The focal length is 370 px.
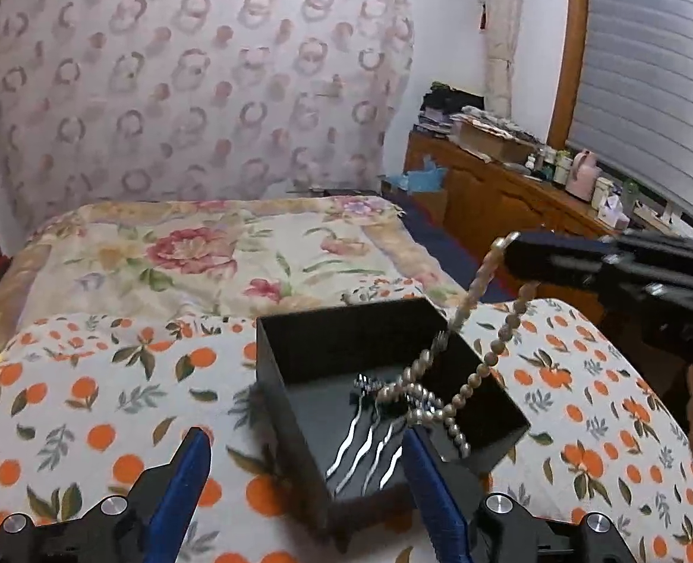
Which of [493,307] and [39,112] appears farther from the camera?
[39,112]

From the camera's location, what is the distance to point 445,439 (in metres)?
0.224

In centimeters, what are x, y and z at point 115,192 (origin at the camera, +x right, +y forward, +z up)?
(-121.5, 164.9, 53.2)

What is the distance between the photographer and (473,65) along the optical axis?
6.483 feet

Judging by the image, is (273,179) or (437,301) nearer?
(437,301)

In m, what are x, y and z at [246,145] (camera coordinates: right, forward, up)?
(-0.523, 1.858, 0.758)

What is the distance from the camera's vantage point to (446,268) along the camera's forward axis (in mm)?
1093

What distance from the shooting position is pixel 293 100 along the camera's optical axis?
5.984 feet

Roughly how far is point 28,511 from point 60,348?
355 millimetres

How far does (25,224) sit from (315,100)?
176.8cm

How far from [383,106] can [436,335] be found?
2053 millimetres

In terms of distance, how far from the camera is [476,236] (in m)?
1.783

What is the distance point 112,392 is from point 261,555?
0.512 ft

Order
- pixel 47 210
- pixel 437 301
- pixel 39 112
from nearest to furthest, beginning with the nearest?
pixel 437 301
pixel 39 112
pixel 47 210

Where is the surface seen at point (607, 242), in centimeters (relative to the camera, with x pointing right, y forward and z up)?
(11.9, 13.5, 2.3)

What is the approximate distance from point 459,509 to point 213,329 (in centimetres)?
64.9

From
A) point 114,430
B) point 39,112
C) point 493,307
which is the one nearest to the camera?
point 114,430

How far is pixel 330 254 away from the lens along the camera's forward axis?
3.437ft

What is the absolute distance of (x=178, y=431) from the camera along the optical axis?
0.199 meters

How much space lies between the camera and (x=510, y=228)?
1.580 meters

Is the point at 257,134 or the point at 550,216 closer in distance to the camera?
the point at 550,216

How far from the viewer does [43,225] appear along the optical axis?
91.7 cm

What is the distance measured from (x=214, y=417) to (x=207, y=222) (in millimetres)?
1020
